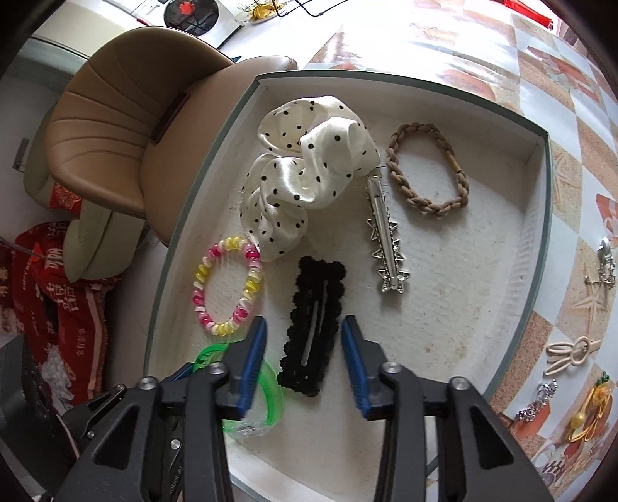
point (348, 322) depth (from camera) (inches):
5
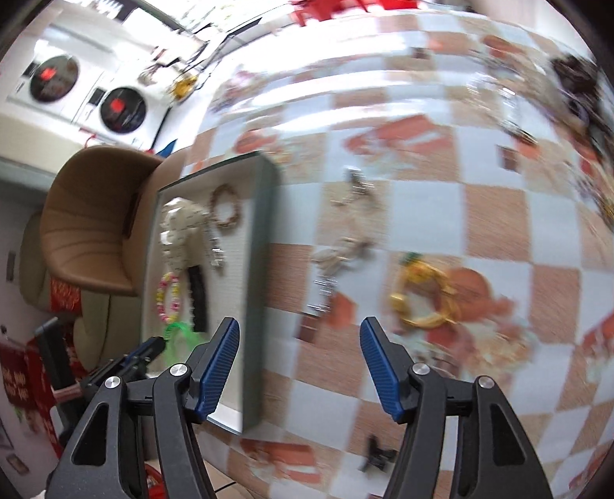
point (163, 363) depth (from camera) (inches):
11
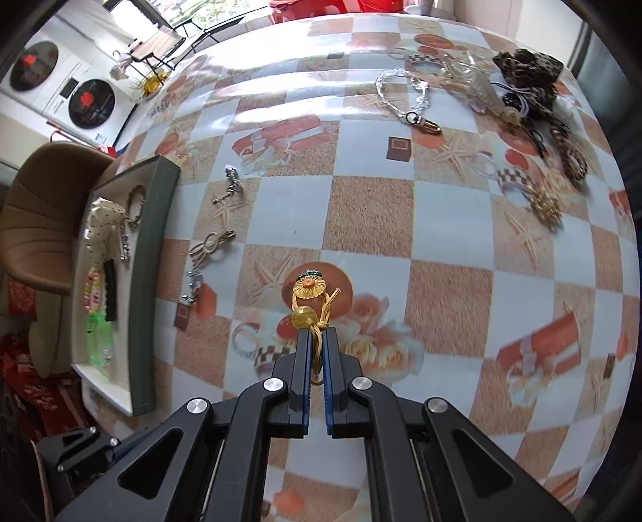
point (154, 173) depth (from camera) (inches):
8
